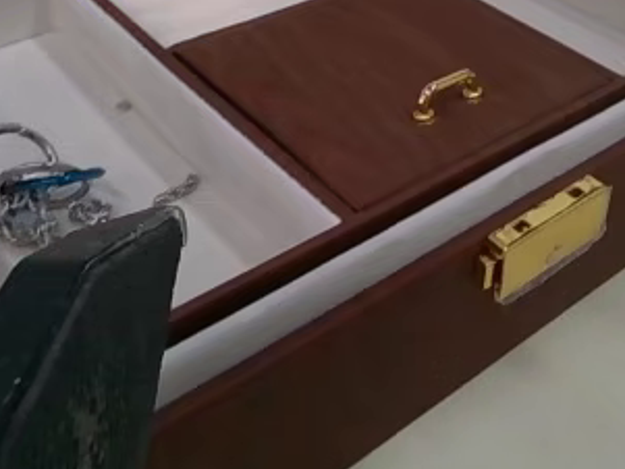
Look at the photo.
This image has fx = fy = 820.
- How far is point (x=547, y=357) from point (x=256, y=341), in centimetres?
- 9.1 cm
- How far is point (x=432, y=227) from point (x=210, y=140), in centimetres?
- 5.7 cm
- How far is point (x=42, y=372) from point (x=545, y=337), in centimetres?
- 16.2 cm
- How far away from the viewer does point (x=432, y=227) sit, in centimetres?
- 15.7 cm
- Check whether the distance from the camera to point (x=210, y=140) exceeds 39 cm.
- No
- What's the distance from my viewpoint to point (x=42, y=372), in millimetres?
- 66 mm
